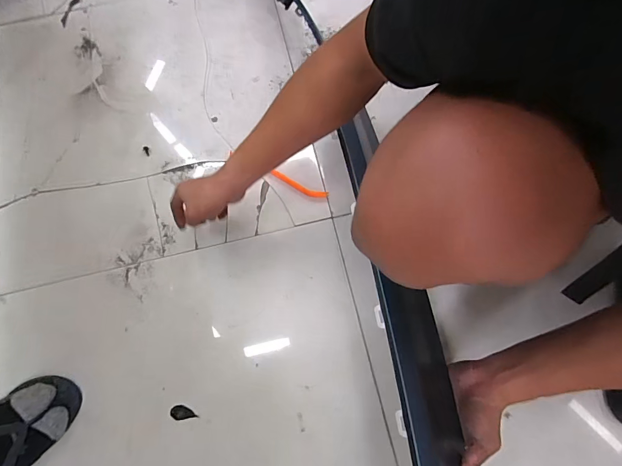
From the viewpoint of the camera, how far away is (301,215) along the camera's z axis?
643mm

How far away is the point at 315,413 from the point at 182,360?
0.228 metres

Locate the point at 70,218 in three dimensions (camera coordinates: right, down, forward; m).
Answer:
(-0.439, -0.026, 0.659)

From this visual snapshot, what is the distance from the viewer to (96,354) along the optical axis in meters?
0.593

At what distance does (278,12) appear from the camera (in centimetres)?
76.6

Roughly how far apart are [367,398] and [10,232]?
0.695m

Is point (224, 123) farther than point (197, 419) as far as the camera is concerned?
Yes

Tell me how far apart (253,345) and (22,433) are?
0.348 meters

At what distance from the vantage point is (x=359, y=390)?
0.566 m

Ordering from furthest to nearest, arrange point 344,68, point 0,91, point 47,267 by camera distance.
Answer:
point 0,91
point 47,267
point 344,68

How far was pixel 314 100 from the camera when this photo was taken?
1.321ft

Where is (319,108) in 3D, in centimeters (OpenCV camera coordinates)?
(1.0, -14.2, 41.1)

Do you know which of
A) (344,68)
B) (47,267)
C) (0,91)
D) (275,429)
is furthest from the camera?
(0,91)

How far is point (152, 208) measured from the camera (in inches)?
25.99

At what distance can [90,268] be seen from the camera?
630 millimetres

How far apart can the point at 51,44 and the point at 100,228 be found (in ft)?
1.490

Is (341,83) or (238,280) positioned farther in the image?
(238,280)

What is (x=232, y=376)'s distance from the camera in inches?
22.68

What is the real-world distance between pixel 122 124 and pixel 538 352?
78.4 cm

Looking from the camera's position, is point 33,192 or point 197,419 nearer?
point 197,419

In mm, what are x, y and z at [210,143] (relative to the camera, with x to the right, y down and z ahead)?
(-193, -170, 688)

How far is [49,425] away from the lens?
54.1cm

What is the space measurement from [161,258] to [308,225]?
0.860ft
